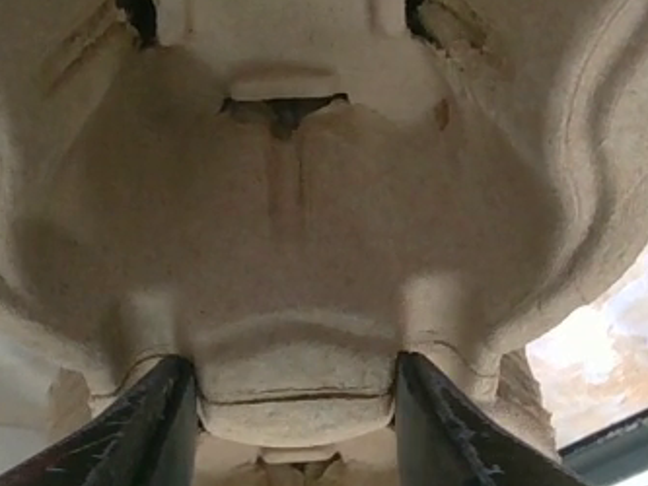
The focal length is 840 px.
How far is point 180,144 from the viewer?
0.14m

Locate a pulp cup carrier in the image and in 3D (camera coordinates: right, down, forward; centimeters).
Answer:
(271,72), at (-0.9, -2.8, 14.0)

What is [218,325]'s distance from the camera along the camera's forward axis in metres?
0.13

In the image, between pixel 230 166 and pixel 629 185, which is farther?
pixel 230 166

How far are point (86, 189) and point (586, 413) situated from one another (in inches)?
8.44

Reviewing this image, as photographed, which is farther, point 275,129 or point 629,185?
point 275,129

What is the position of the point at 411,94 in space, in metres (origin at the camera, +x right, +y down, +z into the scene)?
(0.015, -0.025, 0.141)

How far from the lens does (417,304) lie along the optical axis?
5.26 inches

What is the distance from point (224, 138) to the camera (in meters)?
0.14

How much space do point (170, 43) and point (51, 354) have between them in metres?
0.05

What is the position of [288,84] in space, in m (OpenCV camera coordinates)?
(-0.006, -0.026, 0.141)

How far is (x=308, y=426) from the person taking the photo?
0.463 ft

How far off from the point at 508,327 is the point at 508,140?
29mm

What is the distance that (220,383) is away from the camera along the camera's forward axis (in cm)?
13.3

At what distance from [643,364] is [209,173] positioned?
189mm

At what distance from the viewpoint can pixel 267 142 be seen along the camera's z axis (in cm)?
14.1

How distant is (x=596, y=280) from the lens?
12.4 centimetres
